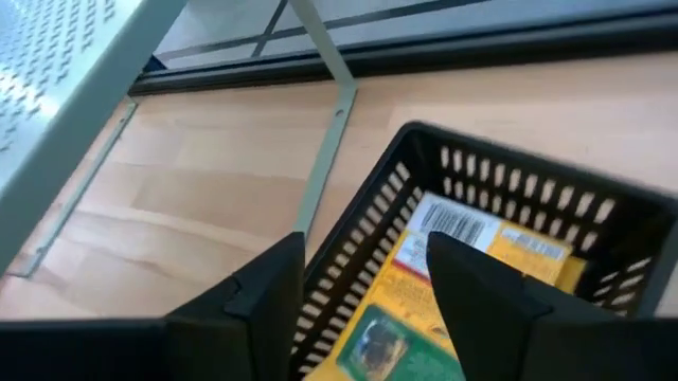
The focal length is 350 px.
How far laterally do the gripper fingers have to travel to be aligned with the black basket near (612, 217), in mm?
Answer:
95 mm right
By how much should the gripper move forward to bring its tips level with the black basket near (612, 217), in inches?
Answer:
0.9 in
